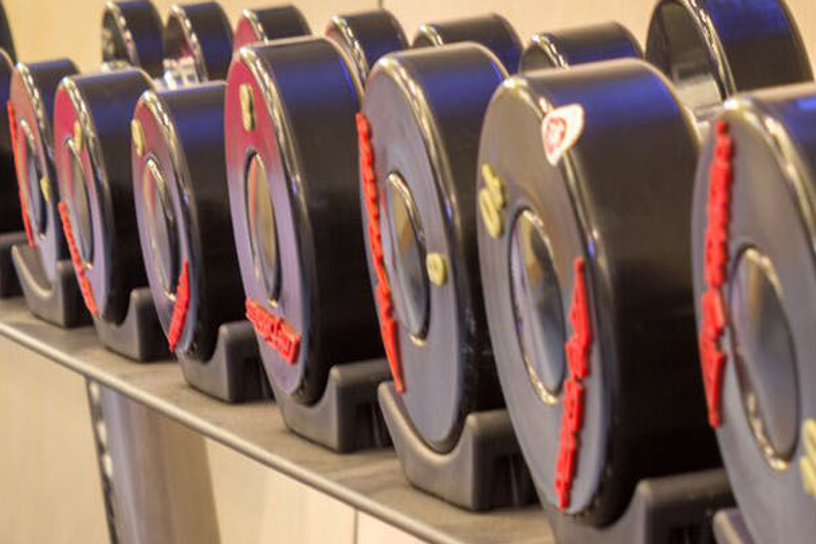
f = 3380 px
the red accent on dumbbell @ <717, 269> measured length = 85 mm
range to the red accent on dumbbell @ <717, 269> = 946 mm
